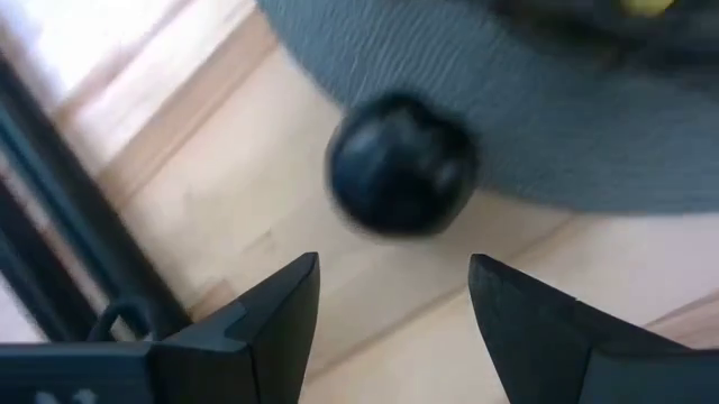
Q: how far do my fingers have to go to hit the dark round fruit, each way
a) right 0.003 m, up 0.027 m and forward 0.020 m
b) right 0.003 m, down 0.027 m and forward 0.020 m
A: a) right 0.003 m, up 0.027 m and forward 0.020 m
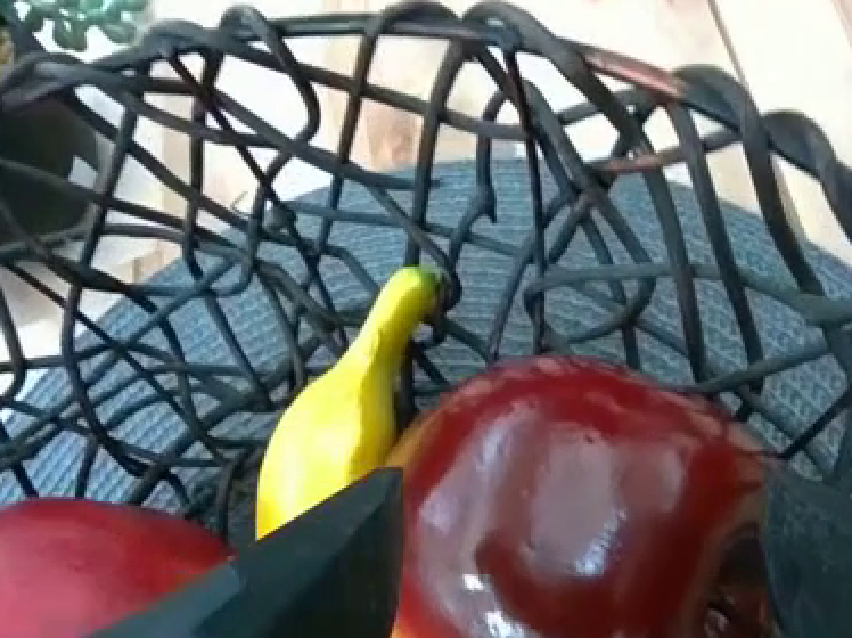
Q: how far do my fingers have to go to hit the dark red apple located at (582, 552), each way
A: Left 0.000 m, down 0.013 m and forward 0.005 m
